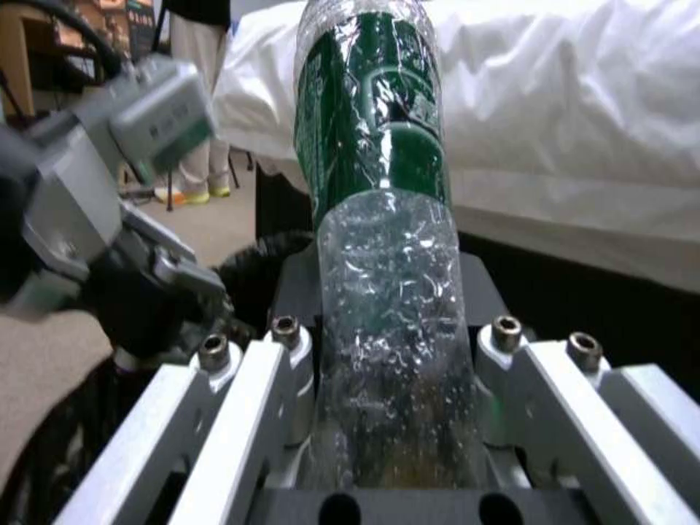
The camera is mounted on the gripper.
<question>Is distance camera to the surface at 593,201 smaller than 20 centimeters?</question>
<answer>No.</answer>
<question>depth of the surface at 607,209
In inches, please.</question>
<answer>15.0 inches.</answer>
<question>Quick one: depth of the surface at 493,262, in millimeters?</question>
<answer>499 millimeters.</answer>
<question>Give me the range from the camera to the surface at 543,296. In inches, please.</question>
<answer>18.5 inches.</answer>
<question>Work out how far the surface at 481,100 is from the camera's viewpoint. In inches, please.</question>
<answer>16.9 inches.</answer>
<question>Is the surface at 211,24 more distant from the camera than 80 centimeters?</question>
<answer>Yes.</answer>
